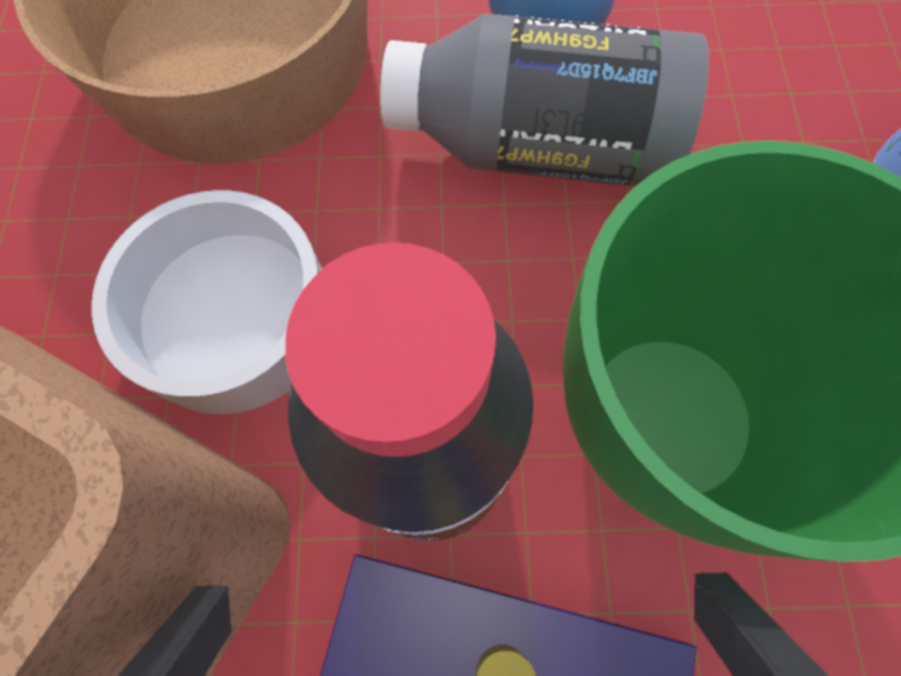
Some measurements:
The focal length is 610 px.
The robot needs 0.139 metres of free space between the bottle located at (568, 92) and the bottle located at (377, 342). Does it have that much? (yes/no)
No
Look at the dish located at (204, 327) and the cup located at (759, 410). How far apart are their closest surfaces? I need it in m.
0.082
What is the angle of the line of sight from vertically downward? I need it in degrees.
20
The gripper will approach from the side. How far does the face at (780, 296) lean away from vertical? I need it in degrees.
12
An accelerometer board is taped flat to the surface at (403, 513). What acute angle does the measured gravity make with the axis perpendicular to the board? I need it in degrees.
65
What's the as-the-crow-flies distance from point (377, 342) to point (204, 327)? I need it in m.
0.155
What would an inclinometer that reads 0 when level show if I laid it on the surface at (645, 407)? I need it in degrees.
0
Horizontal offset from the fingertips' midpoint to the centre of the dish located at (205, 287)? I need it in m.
0.125
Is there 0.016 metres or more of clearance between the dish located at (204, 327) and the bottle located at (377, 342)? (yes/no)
Yes
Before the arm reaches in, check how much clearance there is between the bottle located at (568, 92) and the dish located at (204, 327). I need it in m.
0.050
